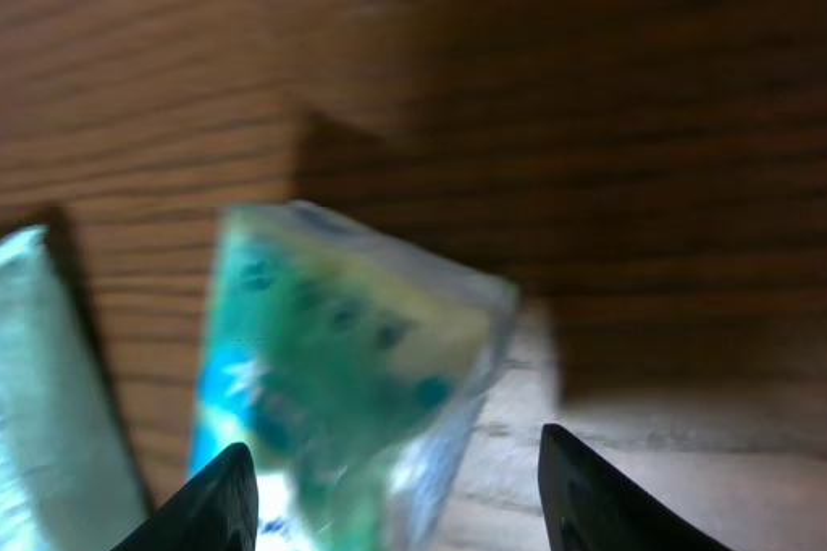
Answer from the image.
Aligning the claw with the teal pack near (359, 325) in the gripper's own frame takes zero inches left and one inch up.
